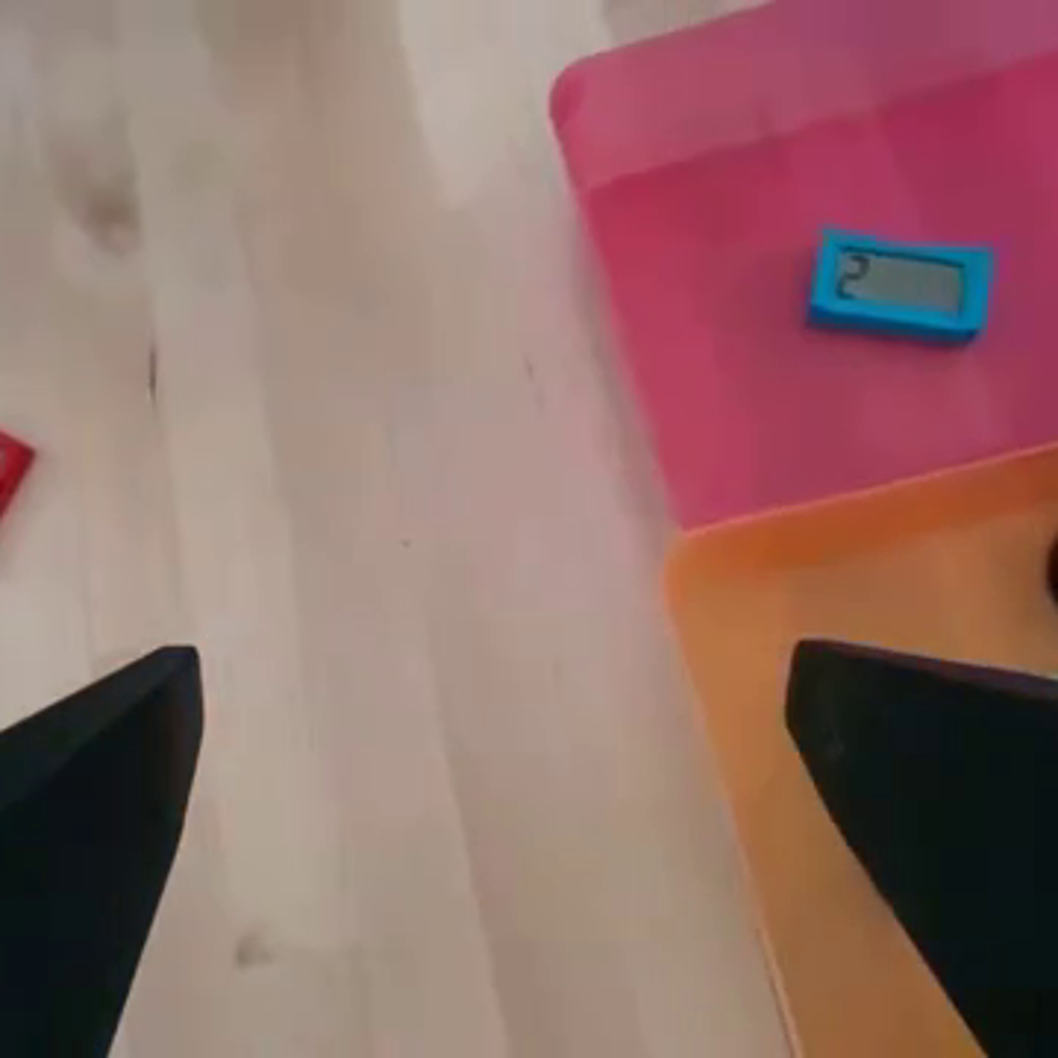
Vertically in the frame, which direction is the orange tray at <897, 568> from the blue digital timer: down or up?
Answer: down
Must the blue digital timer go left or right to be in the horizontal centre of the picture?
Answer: left
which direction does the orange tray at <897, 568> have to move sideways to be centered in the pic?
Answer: left
